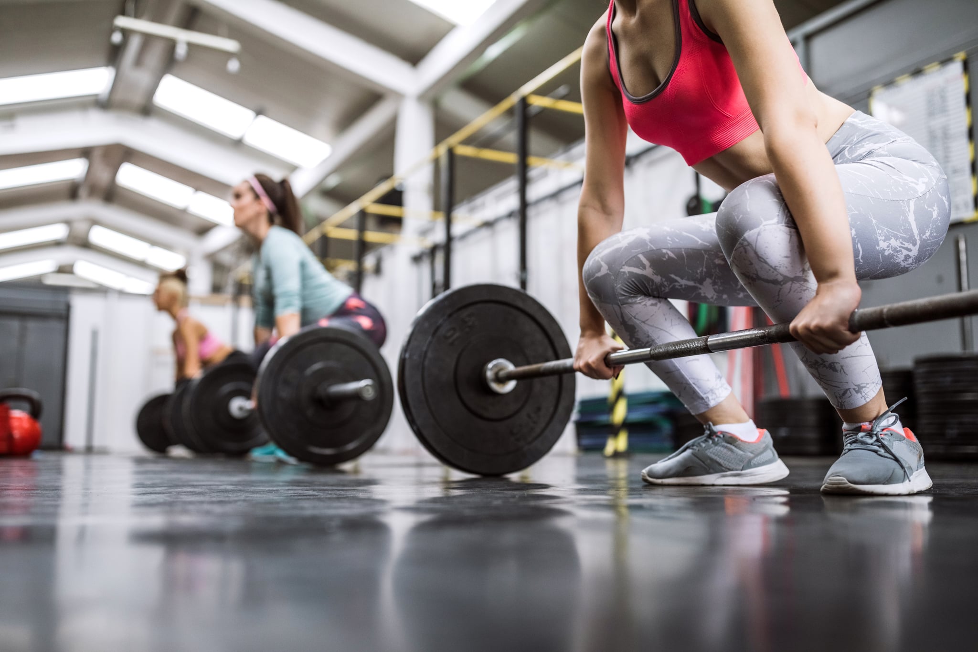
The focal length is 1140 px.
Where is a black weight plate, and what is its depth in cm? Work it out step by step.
Position in the image: (463, 388)
Opposite edges: (465, 286), (503, 474)
Size in the image = sqrt((503 - 465)^2 + (474 - 286)^2) = 192 px
Actual size: about 42.0 cm
Distance = focal length * actual size / size in the image = 1140 * 42.0 / 192 = 249.4 cm
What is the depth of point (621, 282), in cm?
221.0
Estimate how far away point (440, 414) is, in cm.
246.0
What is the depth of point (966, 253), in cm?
362.6
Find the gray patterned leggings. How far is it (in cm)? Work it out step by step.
Position in the image: (771, 261)
Opposite edges: (613, 326), (948, 187)
Size in the image = sqrt((948 - 613)^2 + (326 - 187)^2) = 363 px
Actual size: about 65.4 cm
Distance = focal length * actual size / size in the image = 1140 * 65.4 / 363 = 205.4 cm
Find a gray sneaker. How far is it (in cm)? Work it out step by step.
Position in the image: (718, 463)
Opposite edges: (642, 472), (779, 458)
Size in the image = sqrt((779 - 642)^2 + (472 - 458)^2) = 138 px
Actual size: about 27.1 cm
Distance = focal length * actual size / size in the image = 1140 * 27.1 / 138 = 223.9 cm
